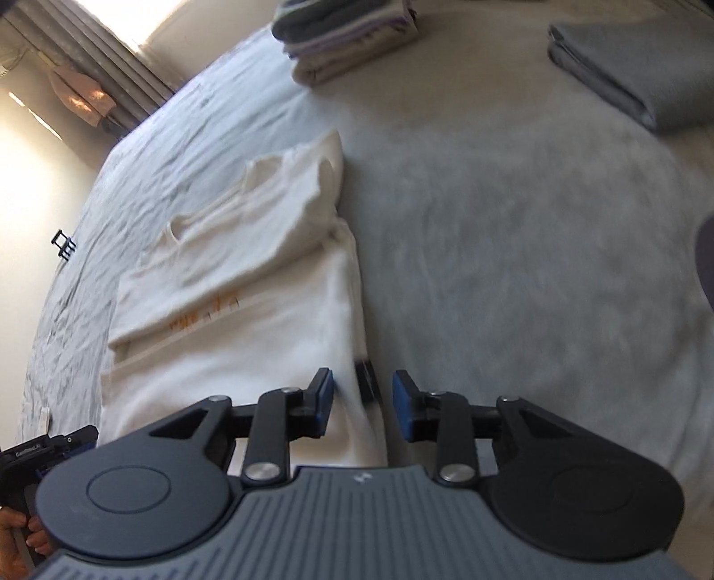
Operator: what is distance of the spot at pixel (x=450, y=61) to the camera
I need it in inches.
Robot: 11.6 in
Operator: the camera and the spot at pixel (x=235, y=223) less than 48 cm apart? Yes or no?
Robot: yes
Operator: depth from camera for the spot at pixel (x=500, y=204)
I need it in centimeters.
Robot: 19.4 cm
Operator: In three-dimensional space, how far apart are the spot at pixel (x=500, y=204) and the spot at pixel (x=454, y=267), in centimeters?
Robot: 5.4 cm
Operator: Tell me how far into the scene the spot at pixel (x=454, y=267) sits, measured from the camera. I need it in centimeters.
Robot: 19.0 cm
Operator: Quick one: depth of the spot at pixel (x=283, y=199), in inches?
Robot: 10.9 in
